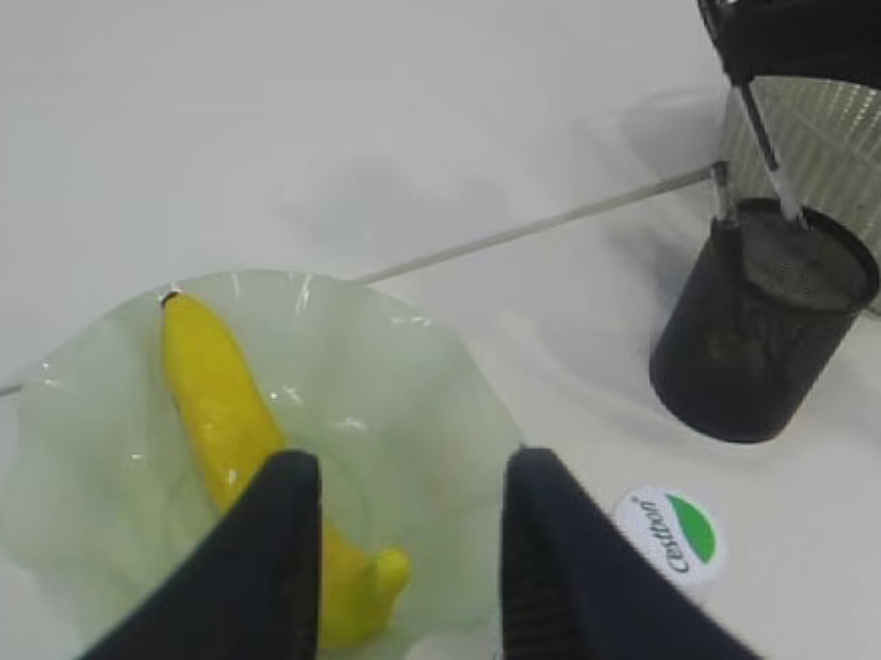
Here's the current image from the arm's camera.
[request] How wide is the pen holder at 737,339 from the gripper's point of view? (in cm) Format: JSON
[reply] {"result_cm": 7.7}
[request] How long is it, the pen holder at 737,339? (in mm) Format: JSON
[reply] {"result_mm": 130}
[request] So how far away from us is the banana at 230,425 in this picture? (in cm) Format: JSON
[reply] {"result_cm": 43.9}
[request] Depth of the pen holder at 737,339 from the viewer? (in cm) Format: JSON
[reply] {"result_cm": 48.9}
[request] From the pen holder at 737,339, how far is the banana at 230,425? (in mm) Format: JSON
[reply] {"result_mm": 249}
